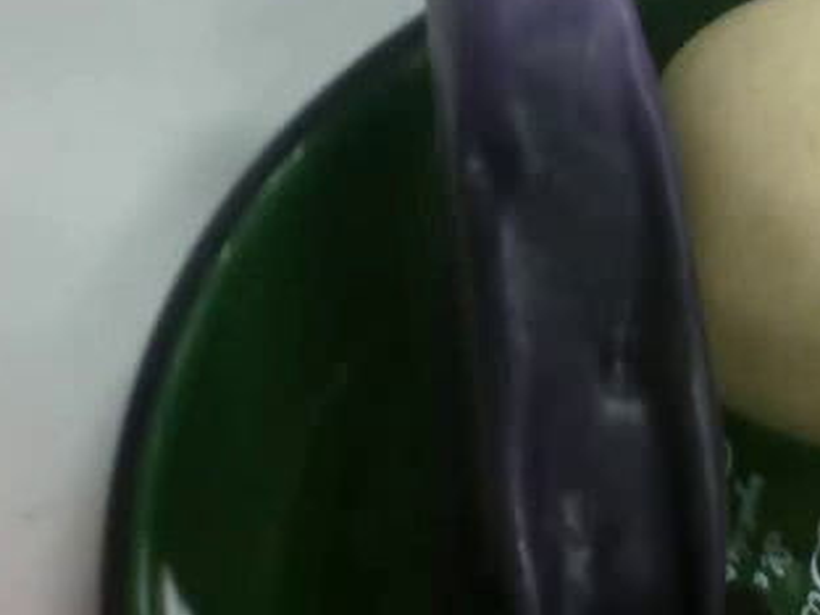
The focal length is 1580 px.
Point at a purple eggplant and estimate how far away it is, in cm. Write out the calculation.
Position in the image: (595, 416)
Edge pixels: (462, 339), (700, 311)
Apparent size = √((700 − 462)² + (339 − 311)²) = 240 px
Physical size ≈ 2.5 cm
Distance = focal length × physical size ÷ apparent size = 1580 × 2.5 ÷ 240 = 16.5 cm
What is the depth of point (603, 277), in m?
0.166
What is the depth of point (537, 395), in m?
0.164
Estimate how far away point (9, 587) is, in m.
0.264
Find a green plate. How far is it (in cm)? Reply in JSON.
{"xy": [285, 526], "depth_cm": 25.2}
